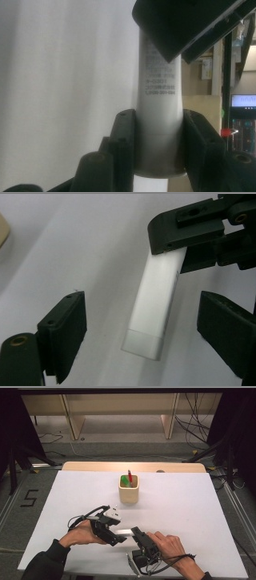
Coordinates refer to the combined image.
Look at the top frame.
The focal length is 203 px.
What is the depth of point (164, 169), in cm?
7.8
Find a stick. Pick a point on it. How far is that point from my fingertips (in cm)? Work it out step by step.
Where the fingertips would meet: pixel (155, 123), depth ≈ 11.2 cm
Stick: pixel (159, 78), depth ≈ 8.2 cm
Forward = object depth - fingertip depth = 8.2 - 11.2 = -3.0 cm
Right of the fingertips ≈ -0.1 cm
Down from the fingertips ≈ -2.0 cm
Straight-line distance = sqrt(forward^2 + right^2 + down^2) = sqrt((-3.0)^2 + (-0.1)^2 + (-2.0)^2) = 3.6 cm
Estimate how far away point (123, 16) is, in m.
0.242
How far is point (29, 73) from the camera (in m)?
0.129
